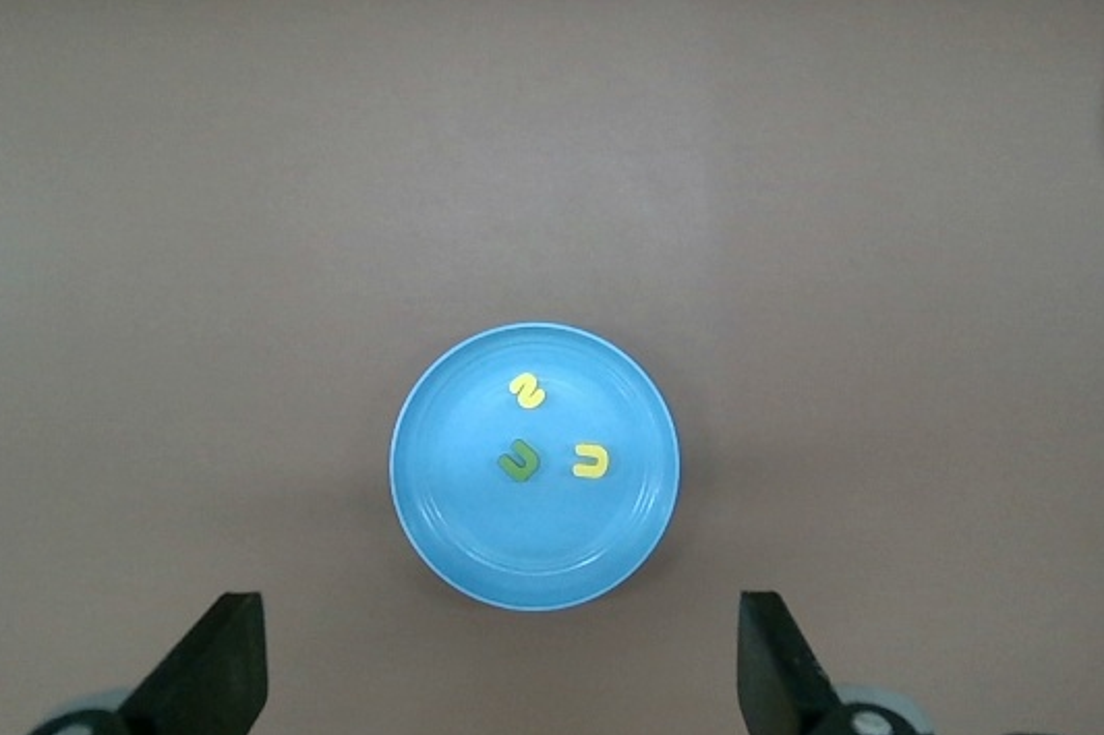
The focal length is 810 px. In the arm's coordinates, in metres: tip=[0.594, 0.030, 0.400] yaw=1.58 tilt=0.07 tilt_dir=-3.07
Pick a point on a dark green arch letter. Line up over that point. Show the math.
Dark green arch letter: at (518, 460)
Spot straight below the gripper: (544, 380)
Error right in the image ≈ -0.020 m
Error up in the image ≈ -0.056 m
Image right, in the arm's axes = (cos(yaw), sin(yaw)) = (cos(1.58), sin(1.58)) = (-0.009, 1.000)
Image up, in the arm's axes = (-sin(yaw), cos(yaw)) = (-1.000, -0.009)
Move = error right · image right + error up · image up = -0.020 · (-0.009, 1.000) + (-0.056) · (-1.000, -0.009) = (0.056, -0.019) m
New position = tip + move = (0.594, 0.030) + (0.056, -0.019) = (0.650, 0.011) m
Length of the move = √(0.056² + (-0.019)²) = 0.059 m
Lined up before moving (within 0.02 m)? 0.059 ≥ 0.02, so no
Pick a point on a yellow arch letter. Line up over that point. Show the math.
Yellow arch letter: at (591, 460)
Spot straight below the gripper: (544, 380)
Error right in the image ≈ 0.031 m
Error up in the image ≈ -0.057 m
Image right, in the arm's axes = (cos(yaw), sin(yaw)) = (cos(1.58), sin(1.58)) = (-0.009, 1.000)
Image up, in the arm's axes = (-sin(yaw), cos(yaw)) = (-1.000, -0.009)
Move = error right · image right + error up · image up = 0.031 · (-0.009, 1.000) + (-0.057) · (-1.000, -0.009) = (0.057, 0.032) m
New position = tip + move = (0.594, 0.030) + (0.057, 0.032) = (0.651, 0.062) m
Length of the move = √(0.057² + 0.032²) = 0.065 m
Lined up before moving (within 0.02 m)? 0.065 ≥ 0.02, so no
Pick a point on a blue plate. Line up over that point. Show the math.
Blue plate: at (506, 553)
Spot straight below the gripper: (544, 380)
Error right in the image ≈ -0.029 m
Error up in the image ≈ -0.122 m
Image right, in the arm's axes = (cos(yaw), sin(yaw)) = (cos(1.58), sin(1.58)) = (-0.009, 1.000)
Image up, in the arm's axes = (-sin(yaw), cos(yaw)) = (-1.000, -0.009)
Move = error right · image right + error up · image up = -0.029 · (-0.009, 1.000) + (-0.122) · (-1.000, -0.009) = (0.122, -0.028) m
New position = tip + move = (0.594, 0.030) + (0.122, -0.028) = (0.716, 0.002) m
Length of the move = √(0.122² + (-0.028)²) = 0.125 m
Lined up before moving (within 0.02 m)? 0.125 ≥ 0.02, so no
